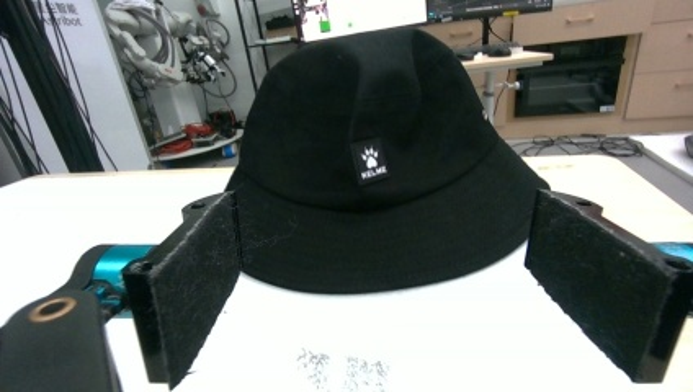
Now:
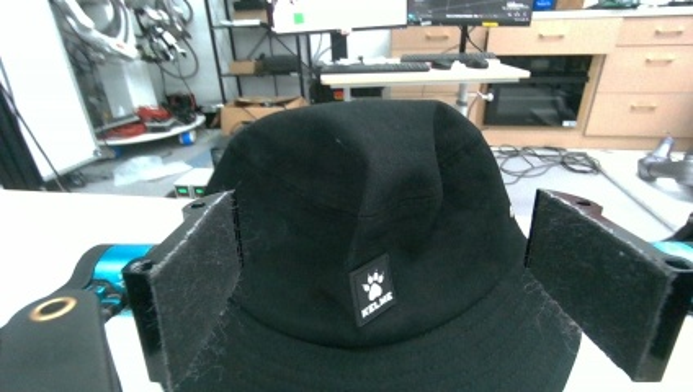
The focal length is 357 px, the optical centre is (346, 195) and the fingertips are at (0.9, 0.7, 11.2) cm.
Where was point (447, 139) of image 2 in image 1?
[425, 58]
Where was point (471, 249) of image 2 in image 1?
[450, 140]
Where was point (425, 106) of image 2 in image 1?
[405, 32]
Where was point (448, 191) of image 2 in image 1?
[428, 97]
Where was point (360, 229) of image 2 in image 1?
[356, 111]
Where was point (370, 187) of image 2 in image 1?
[361, 81]
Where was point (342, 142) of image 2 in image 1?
[342, 57]
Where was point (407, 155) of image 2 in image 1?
[389, 61]
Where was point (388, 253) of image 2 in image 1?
[381, 138]
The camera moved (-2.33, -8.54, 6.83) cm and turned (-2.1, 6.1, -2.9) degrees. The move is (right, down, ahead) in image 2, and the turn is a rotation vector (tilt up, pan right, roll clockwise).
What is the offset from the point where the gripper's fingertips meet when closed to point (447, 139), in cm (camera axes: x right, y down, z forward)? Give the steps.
Match in image 1: (425, 58)
Lens distortion: small
With the camera's turn undone = (425, 58) rotated by (2.1, -6.1, 2.9) degrees = (394, 49)
Disparity in y = 49 - 139 = -90 px
Pixels from centre = 49 - 195 = -146 px
Depth = (focal length · move down - pixels from centre · move ahead) / disparity = (357 · (-8.54) - (-146) · 6.83) / (-90) = (-3048.78 - (-997.18)) / (-90) = -2051.6 / (-90) = 22.8 cm
Right of the camera = (x - centre x) · depth / focal length = (447 - 346) · 22.8 / 357 = 6.5 cm
Down from the camera = (y - centre y) · depth / focal length = (139 - 195) · 22.8 / 357 = -3.6 cm
Offset = (right, down, depth) - fingertips = (6.5, -3.6, 22.8) - (0.9, 0.7, 11.2) = (5.6, -4.3, 11.6) cm
Between the fingers? no
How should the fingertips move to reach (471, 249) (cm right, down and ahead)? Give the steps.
Match in image 1: (450, 140)
Lens distortion: small
With the camera's turn undone = (450, 140) rotated by (2.1, -6.1, 2.9) degrees = (413, 132)
Disparity in y = 132 - 249 = -117 px
Pixels from centre = 132 - 195 = -63 px
Depth = (focal length · move down - pixels from centre · move ahead) / disparity = (357 · (-8.54) - (-63) · 6.83) / (-117) = (-3048.78 - (-430.29)) / (-117) = -2618.49 / (-117) = 22.4 cm
Right of the camera = (x - centre x) · depth / focal length = (471 - 346) · 22.4 / 357 = 7.8 cm
Down from the camera = (y - centre y) · depth / focal length = (249 - 195) · 22.4 / 357 = 3.4 cm
Offset = (right, down, depth) - fingertips = (7.8, 3.4, 22.4) - (0.9, 0.7, 11.2) = (6.9, 2.7, 11.2) cm
Between the fingers? no
